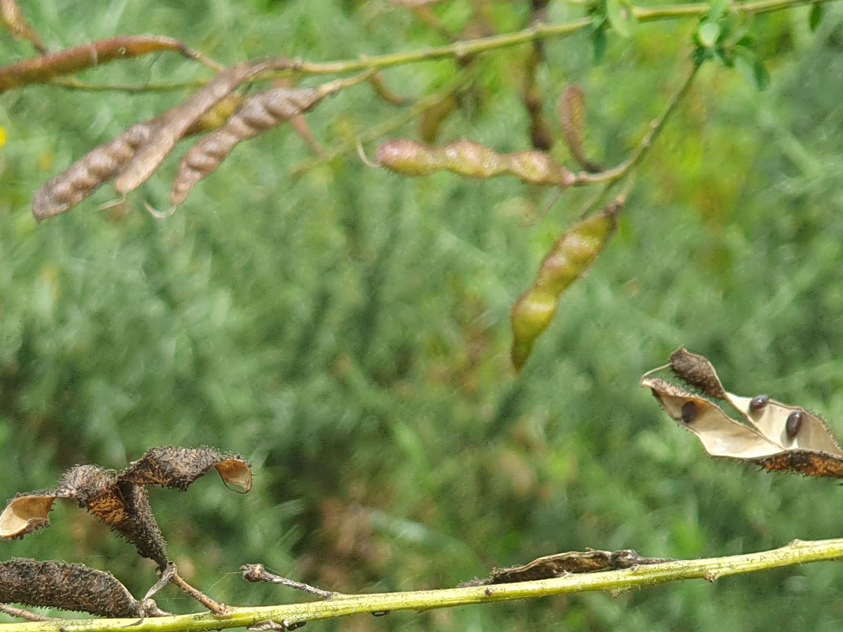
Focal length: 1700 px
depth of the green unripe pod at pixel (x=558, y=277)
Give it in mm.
Approximately 180 mm

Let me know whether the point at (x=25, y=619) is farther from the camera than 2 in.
Yes

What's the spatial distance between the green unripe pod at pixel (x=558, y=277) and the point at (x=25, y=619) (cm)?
Approximately 7.9 cm

